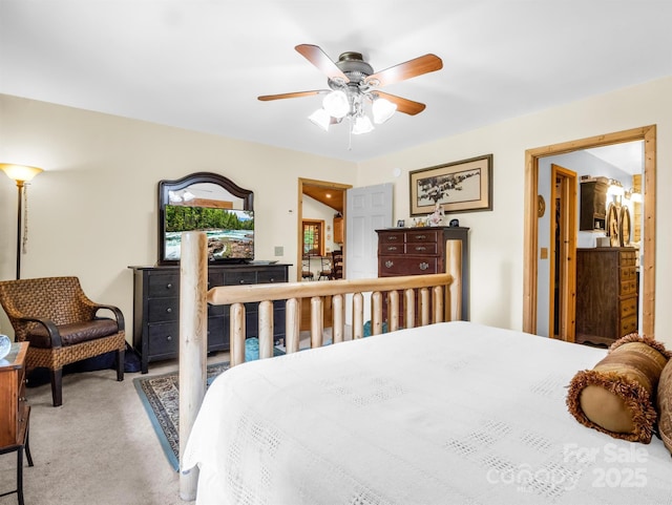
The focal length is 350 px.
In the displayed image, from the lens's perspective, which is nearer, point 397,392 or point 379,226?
point 397,392

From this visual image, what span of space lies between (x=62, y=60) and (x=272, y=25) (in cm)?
161

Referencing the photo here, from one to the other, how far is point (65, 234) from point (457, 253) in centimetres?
349

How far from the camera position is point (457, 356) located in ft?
5.05

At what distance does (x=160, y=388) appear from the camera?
2895 mm

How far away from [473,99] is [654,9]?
52.3 inches

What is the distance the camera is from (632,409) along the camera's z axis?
2.85ft

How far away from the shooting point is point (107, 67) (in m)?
2.60

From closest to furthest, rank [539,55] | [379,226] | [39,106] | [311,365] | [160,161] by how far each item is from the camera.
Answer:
1. [311,365]
2. [539,55]
3. [39,106]
4. [160,161]
5. [379,226]

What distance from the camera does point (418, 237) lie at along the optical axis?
4.02m

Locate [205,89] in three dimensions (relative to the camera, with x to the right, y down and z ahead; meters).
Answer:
(-1.09, -1.36, 2.96)

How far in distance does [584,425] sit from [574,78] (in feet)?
9.28

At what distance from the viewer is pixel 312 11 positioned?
6.43ft

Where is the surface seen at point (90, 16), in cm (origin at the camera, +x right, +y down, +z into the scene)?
(-141, -135, 203)

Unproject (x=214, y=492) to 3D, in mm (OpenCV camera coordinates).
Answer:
(-397, 787, 1160)

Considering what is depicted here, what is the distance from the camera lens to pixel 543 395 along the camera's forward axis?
1135 mm

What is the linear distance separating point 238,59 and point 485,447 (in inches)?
104

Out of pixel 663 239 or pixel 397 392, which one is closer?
pixel 397 392

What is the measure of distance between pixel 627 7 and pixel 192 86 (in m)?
2.92

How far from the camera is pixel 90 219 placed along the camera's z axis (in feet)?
11.4

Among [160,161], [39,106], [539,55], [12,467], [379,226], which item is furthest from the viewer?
[379,226]

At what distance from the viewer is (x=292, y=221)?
15.9ft

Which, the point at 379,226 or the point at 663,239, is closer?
the point at 663,239
